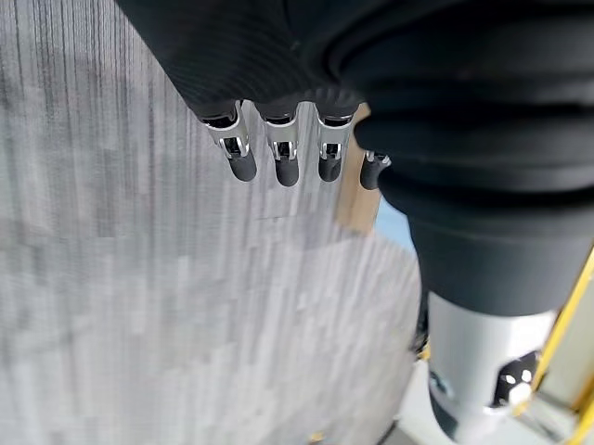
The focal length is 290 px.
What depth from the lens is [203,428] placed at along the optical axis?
0.89m

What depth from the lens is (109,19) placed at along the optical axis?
418 mm

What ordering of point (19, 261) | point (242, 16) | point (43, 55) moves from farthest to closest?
point (19, 261)
point (43, 55)
point (242, 16)

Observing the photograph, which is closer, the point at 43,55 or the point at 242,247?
the point at 43,55

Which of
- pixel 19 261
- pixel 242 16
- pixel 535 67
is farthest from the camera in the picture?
pixel 19 261

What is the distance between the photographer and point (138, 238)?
1.831ft

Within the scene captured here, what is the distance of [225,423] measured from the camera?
95.1 cm

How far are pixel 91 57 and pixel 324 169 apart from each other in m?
0.45

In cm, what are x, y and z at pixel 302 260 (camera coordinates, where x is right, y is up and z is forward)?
(-0.4, -7.0, 92.2)

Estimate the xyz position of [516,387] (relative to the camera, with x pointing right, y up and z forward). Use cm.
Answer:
(4.8, -3.3, 6.5)

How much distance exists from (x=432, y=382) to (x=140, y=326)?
68.5 cm

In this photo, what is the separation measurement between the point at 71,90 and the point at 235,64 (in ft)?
1.63

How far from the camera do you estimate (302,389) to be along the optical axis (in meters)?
1.23

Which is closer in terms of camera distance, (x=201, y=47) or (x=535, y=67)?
(x=535, y=67)

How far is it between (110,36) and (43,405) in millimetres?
654

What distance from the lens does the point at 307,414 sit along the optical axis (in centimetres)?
134.6

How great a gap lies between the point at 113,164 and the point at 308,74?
52.8cm

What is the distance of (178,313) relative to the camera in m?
0.68

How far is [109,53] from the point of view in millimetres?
433

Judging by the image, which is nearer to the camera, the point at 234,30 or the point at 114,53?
the point at 234,30

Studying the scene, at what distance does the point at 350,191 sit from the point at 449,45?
2.833 ft

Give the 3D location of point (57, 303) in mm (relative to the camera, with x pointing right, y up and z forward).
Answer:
(-425, -111, 502)

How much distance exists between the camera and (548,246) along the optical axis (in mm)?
51
